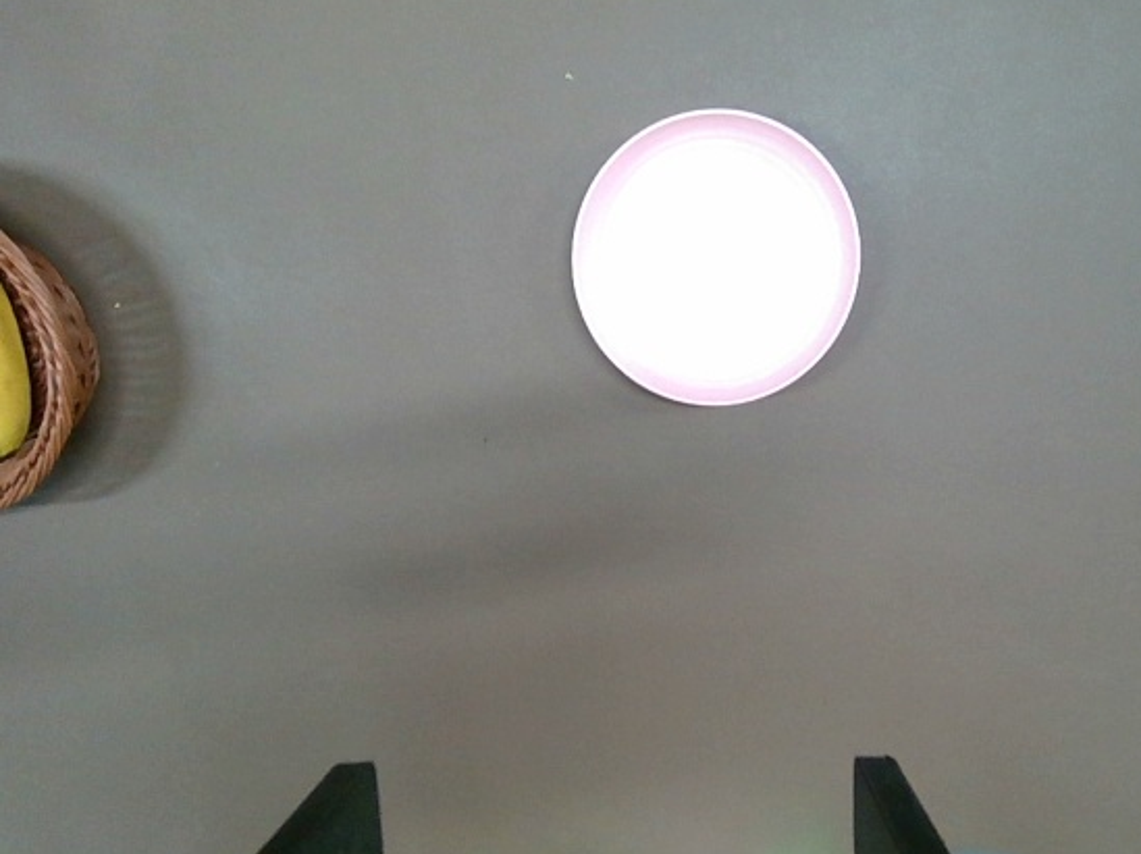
Q: Give me the depth of the pink plate at (720, 258). (in centimetres) Leave out the unit.
A: 56.5
Q: Can you estimate how wide the pink plate at (720, 258) actually is? (in centimetres) Leave out the unit.
A: 19.8
